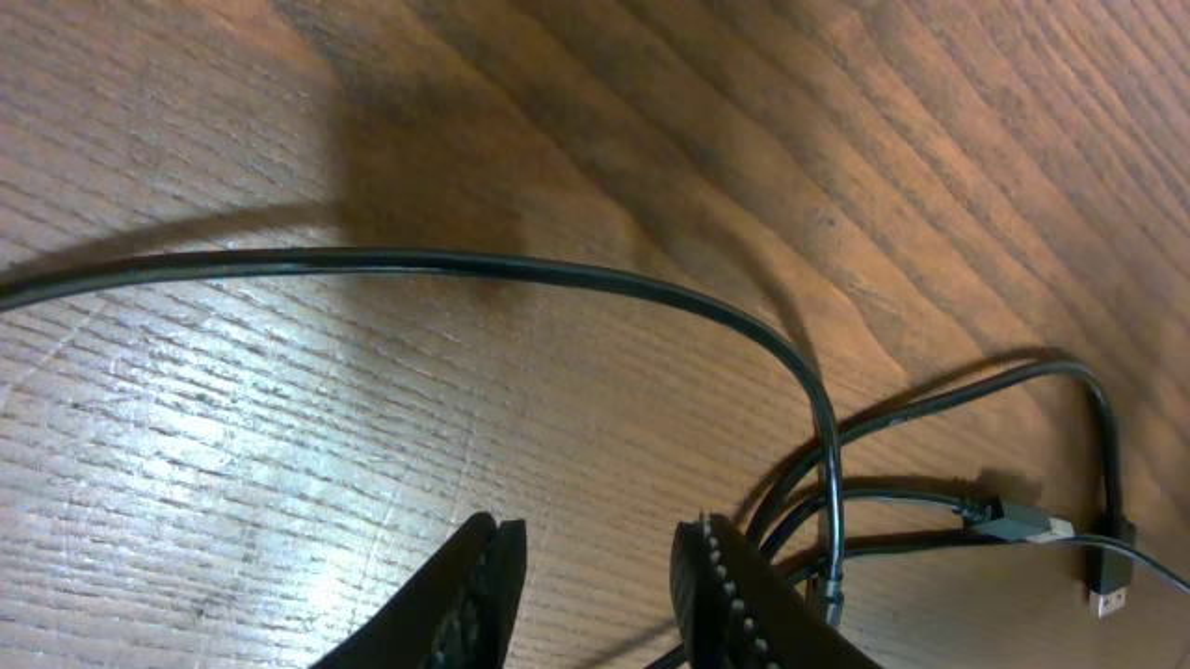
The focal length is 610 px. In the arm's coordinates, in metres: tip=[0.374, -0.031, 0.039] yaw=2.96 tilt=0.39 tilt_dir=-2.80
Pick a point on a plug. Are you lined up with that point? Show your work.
Plug: pixel (1109, 565)
Spot straight below the gripper: (525, 428)
Offset right in the image ≈ 0.218 m
Offset up in the image ≈ -0.083 m
Image right, in the arm's axes = (cos(yaw), sin(yaw)) = (cos(2.96), sin(2.96)) = (-0.984, 0.181)
Image up, in the arm's axes = (-sin(yaw), cos(yaw)) = (-0.181, -0.984)
Move = offset right × image right + offset up × image up = 0.218 × (-0.984, 0.181) + (-0.083) × (-0.181, -0.984) = (-0.199, 0.121) m
Target = tip + move = (0.374, -0.031) + (-0.199, 0.121) = (0.175, 0.090) m
Length of the move = √((-0.199)² + 0.121²) = 0.233 m
Lined up (within 0.02 m)? 0.233 ≥ 0.02, so no
